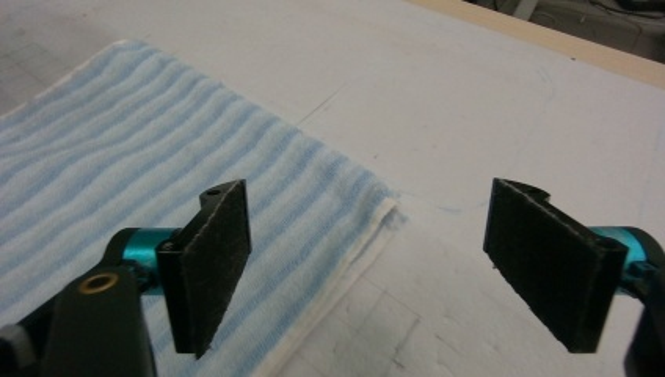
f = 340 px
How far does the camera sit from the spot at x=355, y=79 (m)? The depth is 0.269 m.
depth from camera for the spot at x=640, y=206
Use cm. Roughly 19.7 cm from the viewpoint.
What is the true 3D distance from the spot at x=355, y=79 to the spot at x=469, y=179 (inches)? Somewhere around 4.7 in.
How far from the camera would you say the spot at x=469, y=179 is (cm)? 21.0 cm from the camera.
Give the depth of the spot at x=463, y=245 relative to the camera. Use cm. Looks like 18.4 cm.
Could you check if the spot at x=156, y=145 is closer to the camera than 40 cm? yes
